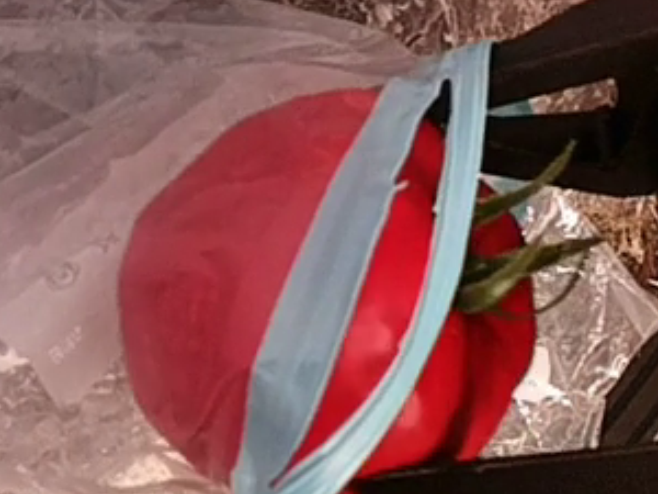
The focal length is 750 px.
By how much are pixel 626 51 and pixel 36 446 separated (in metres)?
0.212

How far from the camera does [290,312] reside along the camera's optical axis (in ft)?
0.329

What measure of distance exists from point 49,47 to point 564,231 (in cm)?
27.5

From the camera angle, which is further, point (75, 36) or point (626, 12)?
point (75, 36)

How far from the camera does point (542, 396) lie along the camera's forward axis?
356 mm

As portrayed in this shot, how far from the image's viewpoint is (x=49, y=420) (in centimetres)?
23.5

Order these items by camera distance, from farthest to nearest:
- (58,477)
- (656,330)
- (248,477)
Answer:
(656,330) → (58,477) → (248,477)

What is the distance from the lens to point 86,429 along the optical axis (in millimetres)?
239

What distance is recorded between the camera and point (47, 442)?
0.236 metres

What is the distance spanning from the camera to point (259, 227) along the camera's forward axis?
0.109 m

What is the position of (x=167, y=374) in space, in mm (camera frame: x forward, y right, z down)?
(113, -24, 20)

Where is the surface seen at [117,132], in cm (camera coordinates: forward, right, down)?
(24.3, -7.1, -3.8)

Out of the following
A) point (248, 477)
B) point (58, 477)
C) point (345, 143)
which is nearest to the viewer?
point (248, 477)

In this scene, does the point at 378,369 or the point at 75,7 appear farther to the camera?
the point at 75,7

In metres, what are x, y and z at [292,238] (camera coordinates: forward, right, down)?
(0.106, -0.005, -0.001)

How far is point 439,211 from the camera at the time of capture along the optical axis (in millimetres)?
109

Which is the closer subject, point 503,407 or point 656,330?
point 503,407

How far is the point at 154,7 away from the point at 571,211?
0.245m

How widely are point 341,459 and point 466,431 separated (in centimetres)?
3.0

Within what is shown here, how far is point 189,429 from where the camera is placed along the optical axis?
4.36 inches

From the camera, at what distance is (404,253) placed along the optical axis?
10.5 centimetres

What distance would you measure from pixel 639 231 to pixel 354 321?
0.381 meters
